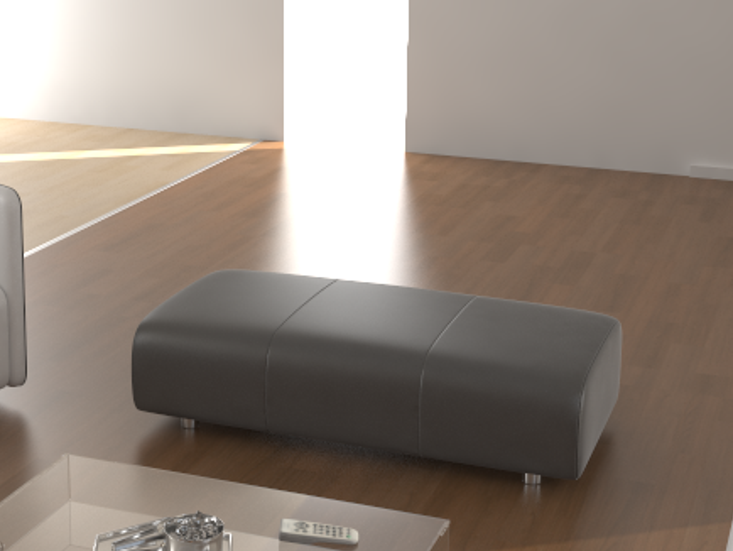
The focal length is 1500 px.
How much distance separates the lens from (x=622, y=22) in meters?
7.54

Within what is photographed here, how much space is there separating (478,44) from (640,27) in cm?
84

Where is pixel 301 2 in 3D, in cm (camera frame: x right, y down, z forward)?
(-36, -153, 831)

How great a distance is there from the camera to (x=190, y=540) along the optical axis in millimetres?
2894

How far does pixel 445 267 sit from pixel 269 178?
171 cm

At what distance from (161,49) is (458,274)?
10.5 feet

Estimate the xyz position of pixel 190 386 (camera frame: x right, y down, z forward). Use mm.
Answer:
(-493, 307, 4198)

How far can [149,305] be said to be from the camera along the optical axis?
5.43 meters

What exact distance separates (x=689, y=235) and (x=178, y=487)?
3.78 m

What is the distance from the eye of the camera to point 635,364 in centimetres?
496

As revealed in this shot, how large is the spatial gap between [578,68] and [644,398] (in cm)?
333

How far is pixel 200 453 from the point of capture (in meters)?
4.18

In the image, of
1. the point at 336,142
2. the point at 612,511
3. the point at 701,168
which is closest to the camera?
the point at 612,511

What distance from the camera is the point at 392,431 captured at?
4.04m

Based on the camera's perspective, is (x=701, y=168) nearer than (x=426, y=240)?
No

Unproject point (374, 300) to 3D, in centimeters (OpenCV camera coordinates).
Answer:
(2, 7, 439)

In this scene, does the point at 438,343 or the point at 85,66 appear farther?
the point at 85,66

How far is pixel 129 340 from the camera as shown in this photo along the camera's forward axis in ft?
16.6

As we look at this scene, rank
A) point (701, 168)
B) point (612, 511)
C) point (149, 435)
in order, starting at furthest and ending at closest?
point (701, 168)
point (149, 435)
point (612, 511)

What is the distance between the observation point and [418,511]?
3.88 m

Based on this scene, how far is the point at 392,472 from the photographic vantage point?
4.10 m

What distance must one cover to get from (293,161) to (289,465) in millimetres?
3852

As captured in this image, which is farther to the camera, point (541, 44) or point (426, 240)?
point (541, 44)
